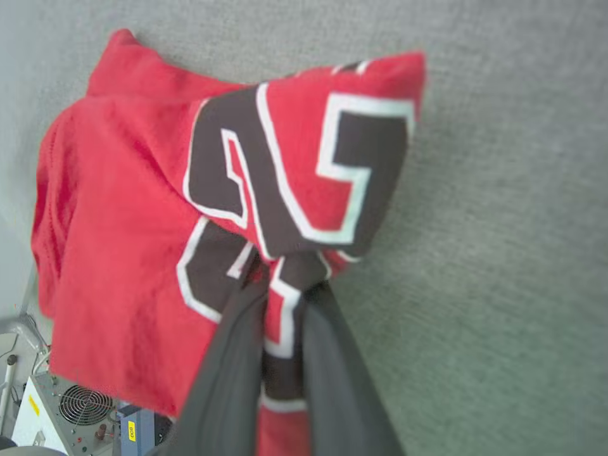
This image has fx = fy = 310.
Q1. What depth would a depth sensor at the camera report for point (411, 183)? Use inches.
A1. 4.4 inches

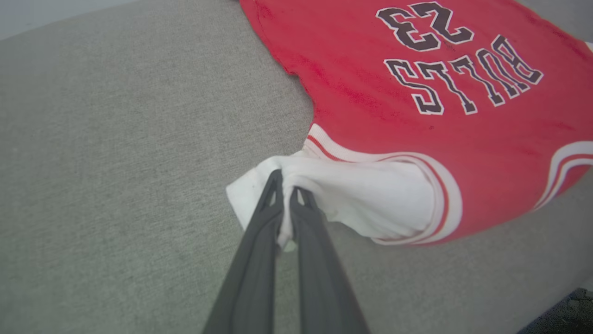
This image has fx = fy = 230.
Q2. What depth would a depth sensor at the camera report for point (270, 147)? Use inches.
A2. 7.0 inches

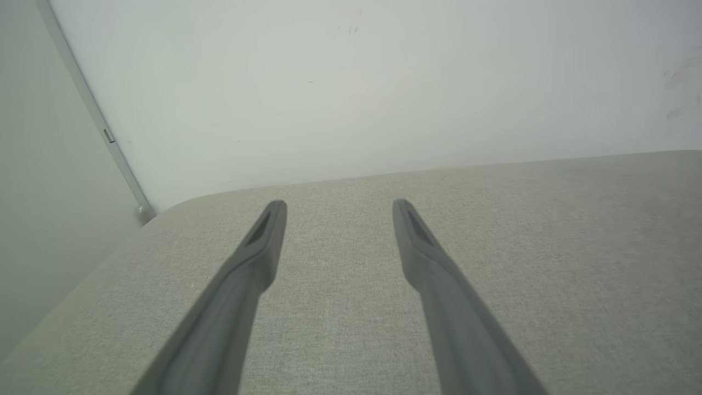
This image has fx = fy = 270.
Q3. What depth would a depth sensor at the camera report for point (213, 17)? Use inches.
A3. 22.4 inches

